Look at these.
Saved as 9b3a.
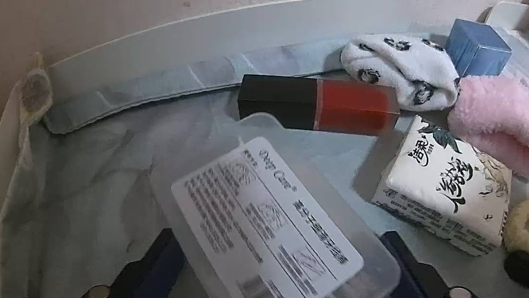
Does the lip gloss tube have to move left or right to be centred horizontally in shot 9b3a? Left.
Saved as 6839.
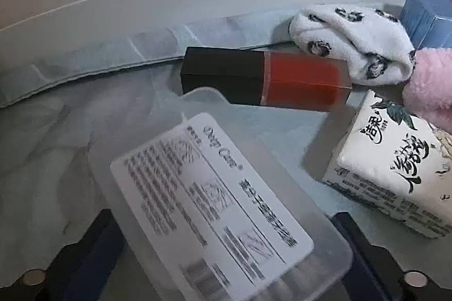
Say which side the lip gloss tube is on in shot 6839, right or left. Right.
